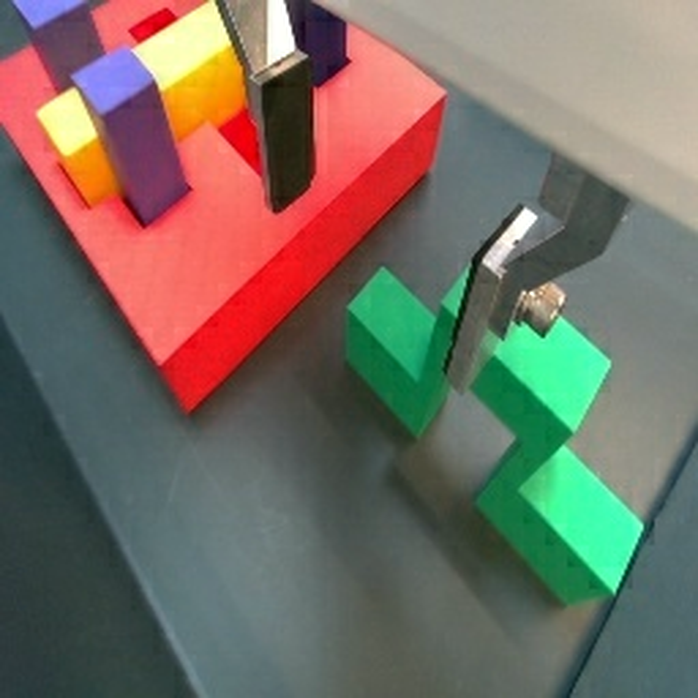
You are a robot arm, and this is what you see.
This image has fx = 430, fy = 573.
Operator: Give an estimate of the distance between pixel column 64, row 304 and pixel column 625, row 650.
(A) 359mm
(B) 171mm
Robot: A
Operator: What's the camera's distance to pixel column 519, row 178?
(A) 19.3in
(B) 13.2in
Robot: B
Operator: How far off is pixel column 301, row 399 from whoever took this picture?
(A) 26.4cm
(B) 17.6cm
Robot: A
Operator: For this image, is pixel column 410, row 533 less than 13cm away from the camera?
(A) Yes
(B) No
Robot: B
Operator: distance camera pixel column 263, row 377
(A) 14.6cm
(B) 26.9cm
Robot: B
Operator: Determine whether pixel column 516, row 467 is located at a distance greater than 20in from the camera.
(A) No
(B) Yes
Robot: A
